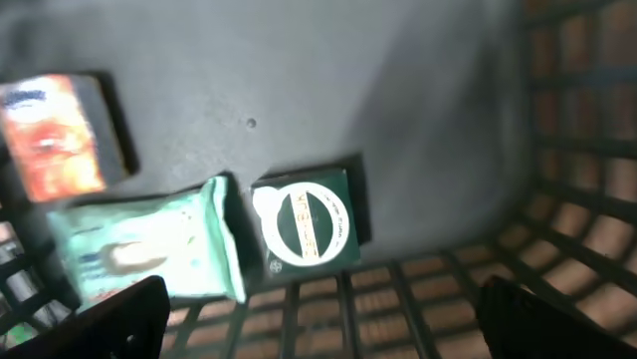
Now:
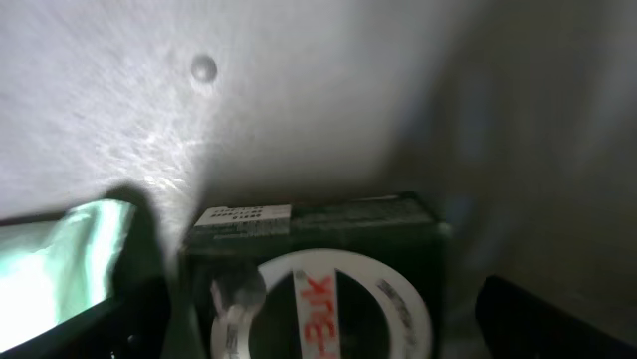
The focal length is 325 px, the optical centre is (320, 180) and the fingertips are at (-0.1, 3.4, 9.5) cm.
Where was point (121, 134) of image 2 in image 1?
[221, 152]
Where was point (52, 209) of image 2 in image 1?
[195, 185]
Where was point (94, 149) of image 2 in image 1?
[210, 159]
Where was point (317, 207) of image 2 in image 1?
[298, 171]
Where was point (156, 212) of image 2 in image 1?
[236, 183]
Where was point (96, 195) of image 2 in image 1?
[213, 176]
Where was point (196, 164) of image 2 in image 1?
[250, 161]
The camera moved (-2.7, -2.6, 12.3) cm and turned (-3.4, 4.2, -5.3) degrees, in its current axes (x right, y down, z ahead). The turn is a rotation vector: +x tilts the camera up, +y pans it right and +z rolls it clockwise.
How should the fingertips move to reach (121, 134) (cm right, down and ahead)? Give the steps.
Match in image 1: (221, 152)
Lens distortion: small
Corrected for the turn = (221, 152) rotated by (3.4, -4.2, 5.3) degrees = (198, 121)
Parallax in x = 198 - 121 = 77 px
Pixels from centre = 198 - 320 = -122 px
Depth = (focal length * move right - pixels from centre * move ahead) / parallax = (325 * (-2.7) - (-122) * 12.3) / 77 = (-877.5 - (-1500.6)) / 77 = 623.1 / 77 = 8.1 cm
Right of the camera = (x - centre x) * depth / focal length = (121 - 320) * 8.1 / 325 = -5.0 cm
Down from the camera = (y - centre y) * depth / focal length = (134 - 180) * 8.1 / 325 = -1.1 cm
From the fingertips = (right, down, depth) - fingertips = (-5.0, -1.1, 8.1) - (-0.1, 3.4, 9.5) = (-4.9, -4.5, -1.4) cm
Between the fingers? no
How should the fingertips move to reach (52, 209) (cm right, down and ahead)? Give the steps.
Match in image 1: (195, 185)
Lens distortion: small
Corrected for the turn = (195, 185) rotated by (3.4, -4.2, 5.3) degrees = (168, 152)
Parallax in x = 168 - 52 = 116 px
Pixels from centre = 168 - 320 = -152 px
Depth = (focal length * move right - pixels from centre * move ahead) / parallax = (325 * (-2.7) - (-152) * 12.3) / 116 = (-877.5 - (-1869.6)) / 116 = 992.1 / 116 = 8.6 cm
Right of the camera: about -7.2 cm
Down from the camera: about 0.8 cm
From the fingertips = (right, down, depth) - fingertips = (-7.2, 0.8, 8.6) - (-0.1, 3.4, 9.5) = (-7.1, -2.6, -0.9) cm
Between the fingers? no
